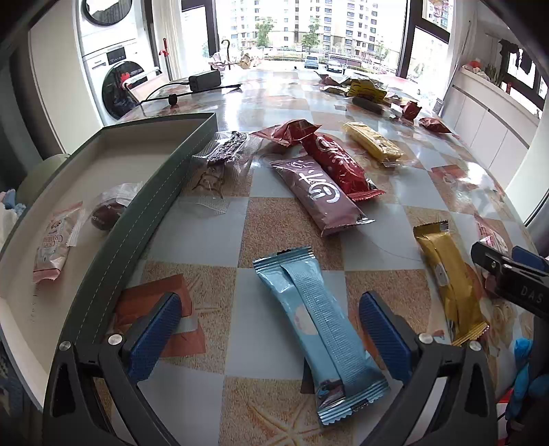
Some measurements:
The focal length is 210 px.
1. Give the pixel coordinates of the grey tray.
(148, 196)
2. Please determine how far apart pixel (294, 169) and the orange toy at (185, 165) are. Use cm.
No orange toy in view.
